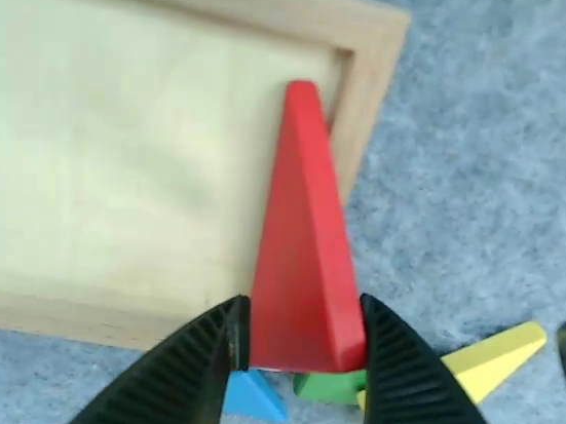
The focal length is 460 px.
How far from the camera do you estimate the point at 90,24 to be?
0.11 metres

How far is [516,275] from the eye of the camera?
150mm

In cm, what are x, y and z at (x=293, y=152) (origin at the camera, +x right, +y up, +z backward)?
(0.2, 1.4, -10.9)

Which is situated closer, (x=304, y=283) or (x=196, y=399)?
(x=196, y=399)

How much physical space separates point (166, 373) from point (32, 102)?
7.5cm

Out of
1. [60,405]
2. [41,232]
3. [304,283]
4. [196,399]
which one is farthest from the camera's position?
[60,405]

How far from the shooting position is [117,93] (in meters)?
0.12

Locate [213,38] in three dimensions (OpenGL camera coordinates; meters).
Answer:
(-0.016, 0.040, -0.108)

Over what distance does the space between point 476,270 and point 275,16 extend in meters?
0.10

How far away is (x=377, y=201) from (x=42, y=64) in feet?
0.31

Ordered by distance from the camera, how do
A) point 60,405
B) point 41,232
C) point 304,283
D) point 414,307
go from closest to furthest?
1. point 304,283
2. point 41,232
3. point 414,307
4. point 60,405

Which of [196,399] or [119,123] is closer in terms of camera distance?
[196,399]

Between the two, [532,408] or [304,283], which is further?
[532,408]

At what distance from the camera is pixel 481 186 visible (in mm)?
133

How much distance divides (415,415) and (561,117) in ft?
0.29

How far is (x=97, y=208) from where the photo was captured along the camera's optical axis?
0.13 metres

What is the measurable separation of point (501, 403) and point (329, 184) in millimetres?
141

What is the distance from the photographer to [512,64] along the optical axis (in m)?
0.12

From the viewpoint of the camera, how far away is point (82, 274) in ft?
0.48

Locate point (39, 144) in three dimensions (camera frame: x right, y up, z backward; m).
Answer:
(-0.064, 0.018, -0.122)

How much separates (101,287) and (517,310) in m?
0.14

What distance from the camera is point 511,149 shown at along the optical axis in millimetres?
127

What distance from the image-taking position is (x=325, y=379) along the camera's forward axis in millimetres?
163
